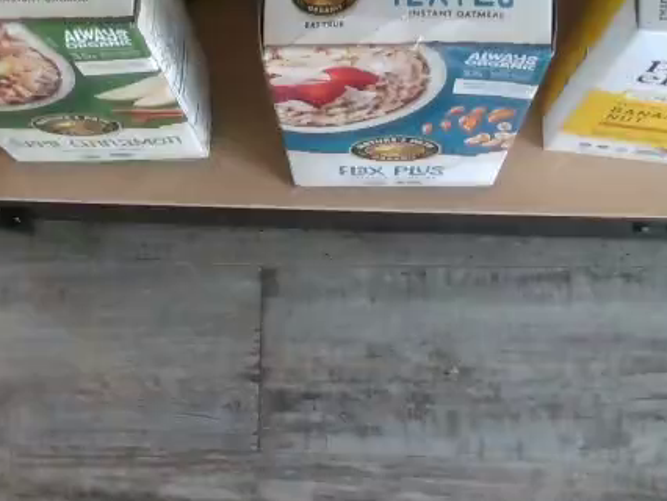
(1) Which one's nearer, the surface at 581,434 or the surface at 653,5?
Solution: The surface at 653,5.
(2) Pick the nearer of the surface at 473,52 and the surface at 237,183.
Solution: The surface at 473,52.
(3) Estimate the distance from the camera to the surface at 198,497. Measure in mm.
Solution: ~655 millimetres.
(4) distance from camera to the surface at 489,432, in mm?
Solution: ~652 millimetres.
(5) From this vantage point, how far off is the surface at 332,80, in mm?
Solution: ~440 millimetres.
(6) If you stretched a string from the surface at 473,52 straight to the surface at 237,183, how long would it be, in mm?
Solution: ~236 millimetres.
